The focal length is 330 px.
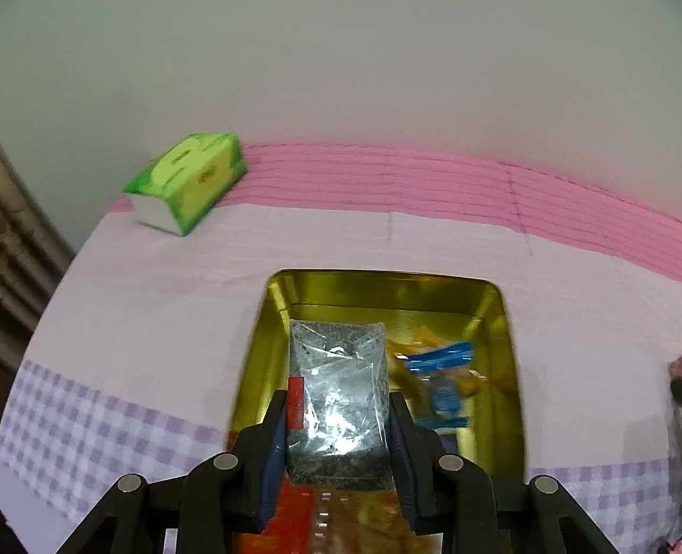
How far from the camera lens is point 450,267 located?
0.989 ft

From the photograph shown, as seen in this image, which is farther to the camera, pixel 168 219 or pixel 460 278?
pixel 168 219

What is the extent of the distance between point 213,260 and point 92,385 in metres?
0.183

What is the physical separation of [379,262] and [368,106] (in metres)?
0.239

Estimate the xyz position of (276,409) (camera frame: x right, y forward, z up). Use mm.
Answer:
(-21, 96, -42)

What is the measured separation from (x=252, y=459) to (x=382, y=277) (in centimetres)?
18.2

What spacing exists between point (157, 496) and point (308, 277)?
0.197 m

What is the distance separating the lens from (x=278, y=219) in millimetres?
356

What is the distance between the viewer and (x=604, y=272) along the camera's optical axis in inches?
11.53

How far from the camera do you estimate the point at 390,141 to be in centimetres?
43.6

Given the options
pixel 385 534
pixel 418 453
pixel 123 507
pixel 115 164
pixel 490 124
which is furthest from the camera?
pixel 115 164

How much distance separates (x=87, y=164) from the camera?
0.515 m

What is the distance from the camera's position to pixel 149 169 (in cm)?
34.4

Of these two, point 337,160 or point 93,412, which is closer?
point 93,412

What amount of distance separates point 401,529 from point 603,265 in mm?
363

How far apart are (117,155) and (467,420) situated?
0.698m

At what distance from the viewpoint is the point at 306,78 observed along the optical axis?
14.94 inches

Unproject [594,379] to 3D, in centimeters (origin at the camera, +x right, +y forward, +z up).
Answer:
(23.1, 21.8, -8.5)

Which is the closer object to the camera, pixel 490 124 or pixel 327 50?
pixel 327 50

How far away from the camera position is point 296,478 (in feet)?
0.299

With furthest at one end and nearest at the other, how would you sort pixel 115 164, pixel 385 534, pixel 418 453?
pixel 115 164 → pixel 385 534 → pixel 418 453

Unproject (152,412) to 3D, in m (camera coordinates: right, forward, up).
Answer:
(-0.157, 0.220, -0.108)

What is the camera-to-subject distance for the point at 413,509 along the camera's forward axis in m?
0.061
